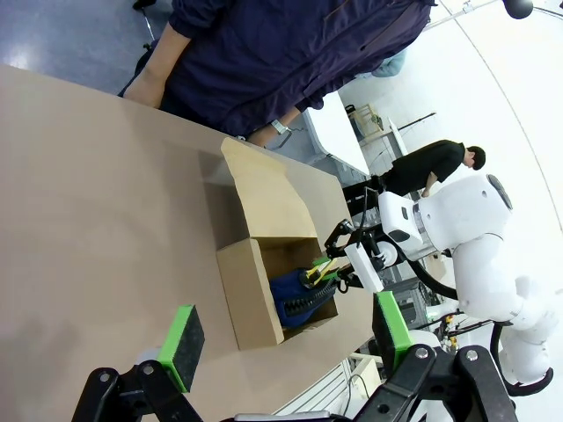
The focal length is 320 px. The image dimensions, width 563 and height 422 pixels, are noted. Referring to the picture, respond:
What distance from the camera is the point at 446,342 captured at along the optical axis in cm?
239.0

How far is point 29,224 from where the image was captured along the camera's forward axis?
0.302 metres

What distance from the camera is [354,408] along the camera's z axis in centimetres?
91.4

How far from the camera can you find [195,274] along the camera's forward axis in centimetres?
50.6

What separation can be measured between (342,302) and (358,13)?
74.0 centimetres

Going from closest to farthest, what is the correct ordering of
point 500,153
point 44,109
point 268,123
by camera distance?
point 44,109 < point 268,123 < point 500,153

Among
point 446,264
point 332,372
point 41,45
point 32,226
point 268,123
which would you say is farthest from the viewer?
point 446,264

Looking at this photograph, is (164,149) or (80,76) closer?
(164,149)

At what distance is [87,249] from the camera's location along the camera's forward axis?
363 millimetres

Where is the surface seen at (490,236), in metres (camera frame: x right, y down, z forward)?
(0.306, 0.030, 0.402)

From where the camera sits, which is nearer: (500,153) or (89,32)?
(89,32)

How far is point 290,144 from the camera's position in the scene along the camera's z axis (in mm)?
2702

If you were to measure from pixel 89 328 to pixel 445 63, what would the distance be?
4.750m

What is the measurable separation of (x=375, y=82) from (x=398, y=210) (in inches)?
180.99

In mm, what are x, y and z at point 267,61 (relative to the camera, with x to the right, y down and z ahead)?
(-29, -301, 575)

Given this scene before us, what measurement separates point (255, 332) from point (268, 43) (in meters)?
0.521

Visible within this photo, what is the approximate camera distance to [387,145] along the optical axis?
420.5 cm

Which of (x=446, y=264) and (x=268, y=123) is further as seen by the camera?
(x=446, y=264)

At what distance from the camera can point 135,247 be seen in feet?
1.409

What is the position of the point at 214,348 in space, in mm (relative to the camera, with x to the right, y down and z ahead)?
(-111, 215, 478)

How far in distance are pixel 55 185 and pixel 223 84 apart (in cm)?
40.7

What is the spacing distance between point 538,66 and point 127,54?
177.48 inches

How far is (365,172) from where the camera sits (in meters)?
1.605
